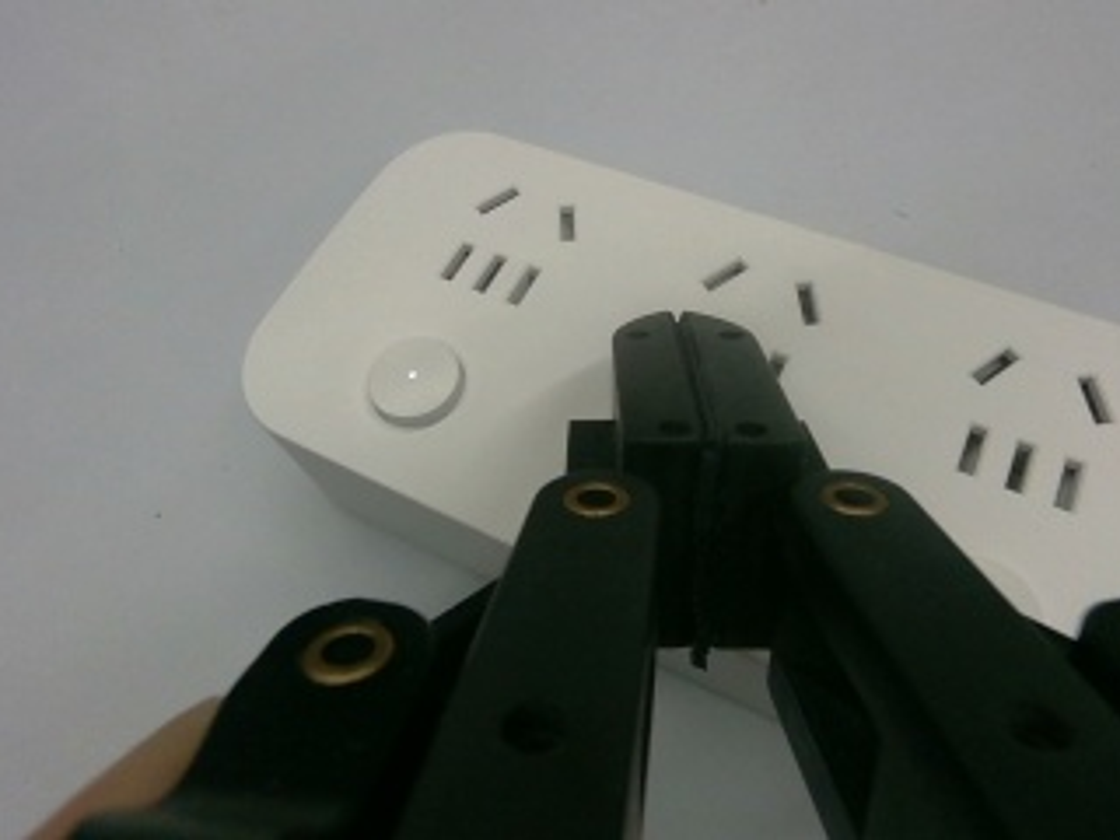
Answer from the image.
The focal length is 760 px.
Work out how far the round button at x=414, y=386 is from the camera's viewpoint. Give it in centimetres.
About 11.8 centimetres
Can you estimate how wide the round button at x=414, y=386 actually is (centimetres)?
About 1.5 centimetres
